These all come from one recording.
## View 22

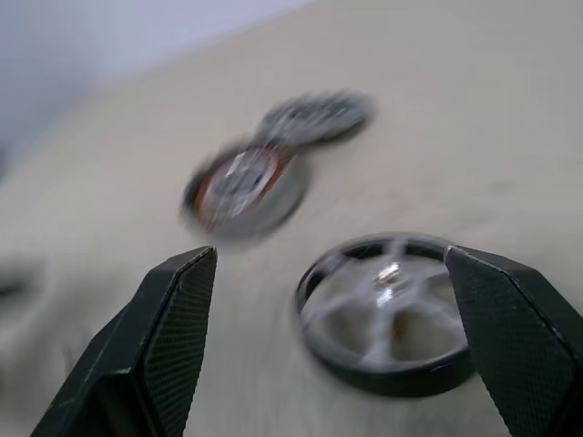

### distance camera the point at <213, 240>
Estimated at 24.3 cm.

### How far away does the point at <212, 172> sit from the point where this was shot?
It's roughly 26.7 cm from the lens.

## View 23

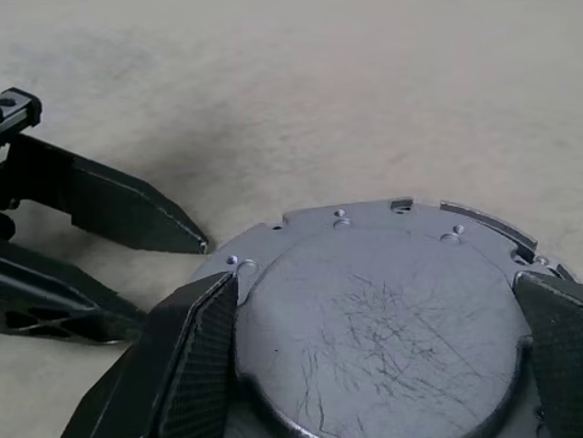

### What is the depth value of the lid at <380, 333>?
The depth is 9.3 cm.

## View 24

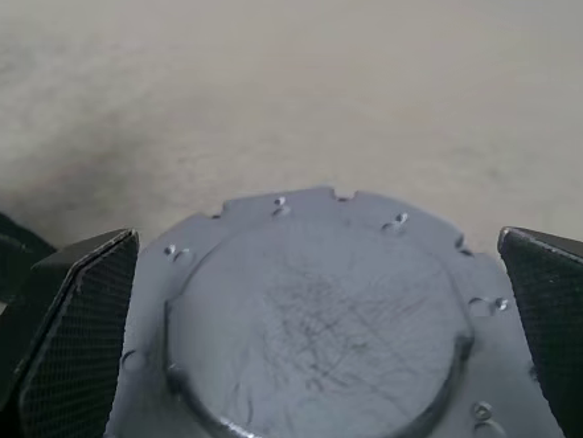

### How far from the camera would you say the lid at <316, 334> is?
Depth: 9.5 cm.

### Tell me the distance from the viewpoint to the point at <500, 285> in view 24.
Approximately 11.1 cm.

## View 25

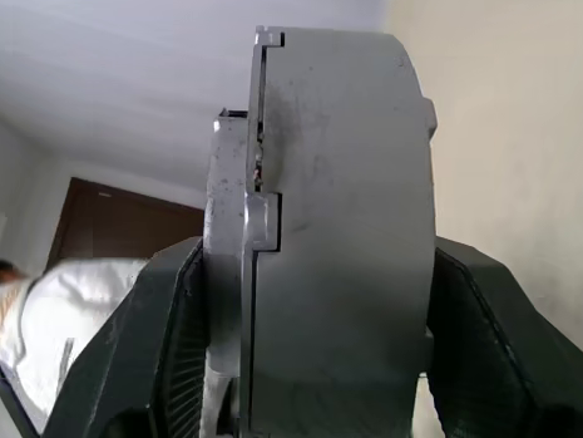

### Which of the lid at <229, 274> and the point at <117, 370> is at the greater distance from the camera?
The lid at <229, 274> is the farther one.

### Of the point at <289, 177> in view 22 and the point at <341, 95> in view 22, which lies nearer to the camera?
The point at <289, 177> in view 22 is closest.

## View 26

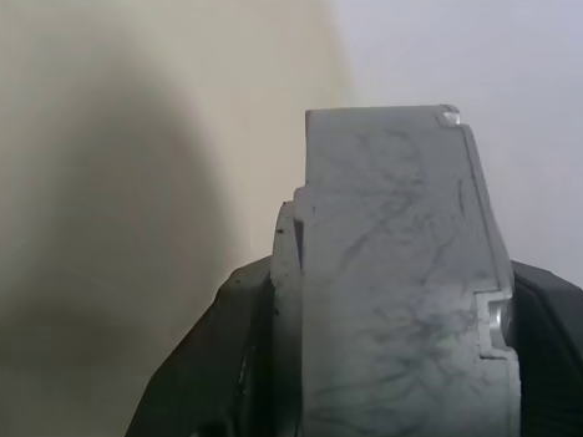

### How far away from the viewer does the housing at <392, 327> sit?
About 6.5 cm from the camera.

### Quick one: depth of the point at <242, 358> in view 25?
7.9 cm from the camera.

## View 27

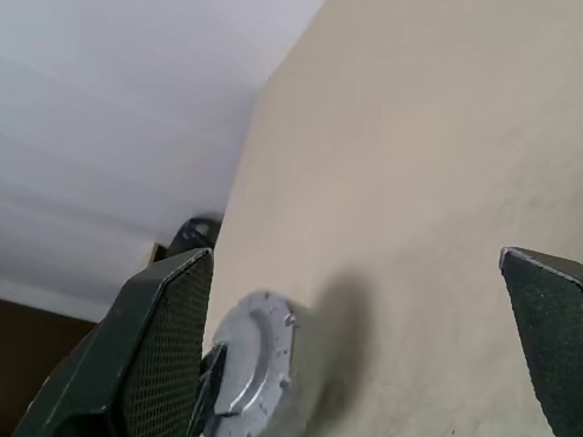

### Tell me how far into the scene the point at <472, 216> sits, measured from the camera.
I'd say 23.6 cm.

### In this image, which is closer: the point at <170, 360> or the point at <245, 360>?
That's the point at <170, 360>.

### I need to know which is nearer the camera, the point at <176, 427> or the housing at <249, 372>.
The point at <176, 427> is closer.

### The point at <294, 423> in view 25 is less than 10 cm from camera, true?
Yes

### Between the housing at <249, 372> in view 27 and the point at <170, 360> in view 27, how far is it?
Approximately 18.2 cm.

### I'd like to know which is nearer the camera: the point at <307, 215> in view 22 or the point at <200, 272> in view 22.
The point at <200, 272> in view 22 is in front.

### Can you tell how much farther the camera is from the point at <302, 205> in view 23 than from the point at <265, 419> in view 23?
About 5.6 cm.

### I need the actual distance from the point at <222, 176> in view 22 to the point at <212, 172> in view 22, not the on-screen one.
Roughly 1.3 cm in a straight line.

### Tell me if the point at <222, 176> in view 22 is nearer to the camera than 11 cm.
No

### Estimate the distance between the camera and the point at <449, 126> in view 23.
About 15.9 cm.

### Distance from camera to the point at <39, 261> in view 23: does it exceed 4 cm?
Yes

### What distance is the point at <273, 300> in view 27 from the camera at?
27.3 cm, roughly.

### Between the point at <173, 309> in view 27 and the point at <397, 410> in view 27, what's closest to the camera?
Closer: the point at <173, 309> in view 27

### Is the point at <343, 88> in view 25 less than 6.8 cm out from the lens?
No

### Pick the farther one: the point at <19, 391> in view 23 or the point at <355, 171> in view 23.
Probably the point at <355, 171> in view 23.

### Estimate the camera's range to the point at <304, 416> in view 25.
It's about 8.3 cm away.

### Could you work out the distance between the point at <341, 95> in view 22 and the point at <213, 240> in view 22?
Approximately 15.2 cm.

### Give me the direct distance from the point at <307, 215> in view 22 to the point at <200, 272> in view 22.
Roughly 14.2 cm in a straight line.

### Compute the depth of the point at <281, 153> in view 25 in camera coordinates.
About 8.0 cm.

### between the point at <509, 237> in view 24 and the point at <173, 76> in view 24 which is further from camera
The point at <173, 76> in view 24, I'd say.

